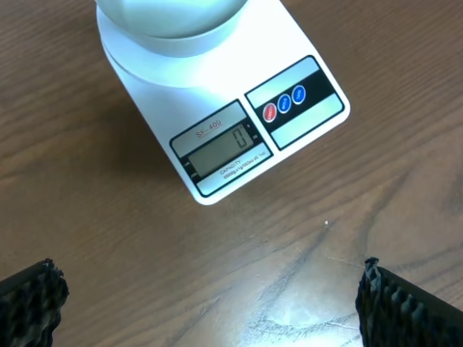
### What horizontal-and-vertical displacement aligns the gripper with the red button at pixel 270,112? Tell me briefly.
47 mm right and 4 mm up in the gripper's frame.

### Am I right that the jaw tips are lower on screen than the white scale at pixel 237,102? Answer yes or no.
Yes.

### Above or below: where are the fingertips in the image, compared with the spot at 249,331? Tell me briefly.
In the image, the fingertips are above the spot at 249,331.

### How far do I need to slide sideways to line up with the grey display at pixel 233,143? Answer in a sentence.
It's 17 mm right.

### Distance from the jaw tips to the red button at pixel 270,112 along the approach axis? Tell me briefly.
183 mm from the fingertips.

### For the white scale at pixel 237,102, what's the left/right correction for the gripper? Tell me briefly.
Estimate: 20 mm right.

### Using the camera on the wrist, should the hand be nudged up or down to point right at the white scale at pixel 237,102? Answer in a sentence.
Camera frame says up.

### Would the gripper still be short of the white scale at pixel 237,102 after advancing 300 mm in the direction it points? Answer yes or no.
no

